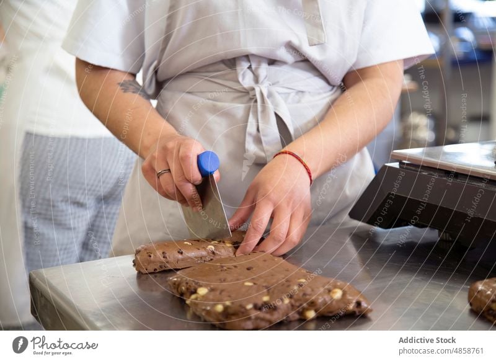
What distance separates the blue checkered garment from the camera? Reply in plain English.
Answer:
Looking through the camera, the blue checkered garment is about 2.22 m away.
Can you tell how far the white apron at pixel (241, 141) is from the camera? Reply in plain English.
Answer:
Relative to the camera, the white apron at pixel (241, 141) sits at a depth of 1.43 m.
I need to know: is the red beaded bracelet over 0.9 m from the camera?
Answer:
Yes
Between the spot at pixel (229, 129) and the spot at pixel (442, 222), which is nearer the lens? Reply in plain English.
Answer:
Of the spot at pixel (229, 129) and the spot at pixel (442, 222), the one nearer the lens is the spot at pixel (442, 222).
